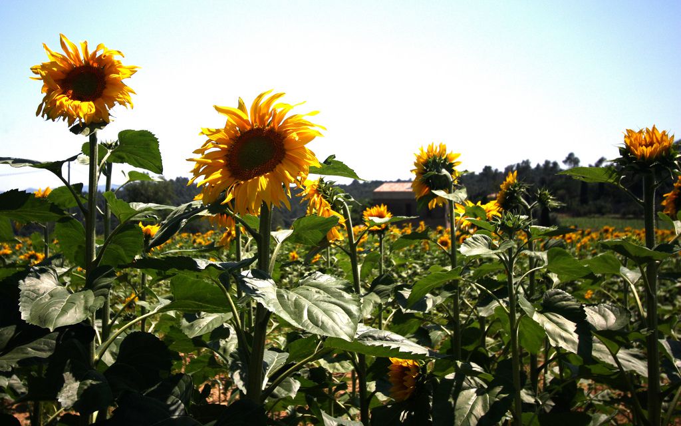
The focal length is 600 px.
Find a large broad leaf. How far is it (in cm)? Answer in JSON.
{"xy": [309, 303], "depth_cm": 95.0}
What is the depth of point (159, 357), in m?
1.16
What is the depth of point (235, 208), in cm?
111.7
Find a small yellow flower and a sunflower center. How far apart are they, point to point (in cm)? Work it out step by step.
Small yellow flower: at (82, 83), depth ≈ 140.6 cm
Sunflower center: at (255, 153), depth ≈ 114.6 cm
Gap across the image ≈ 48.3 cm
Depth gap = 140.6 - 114.6 = 26.0 cm
Straight-line distance = sqrt(gap across the image^2 + depth gap^2) = sqrt(48.3^2 + 26.0^2) = 54.9 cm
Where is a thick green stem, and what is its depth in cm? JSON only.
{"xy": [359, 292], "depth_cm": 154.4}
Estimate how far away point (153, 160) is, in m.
1.31
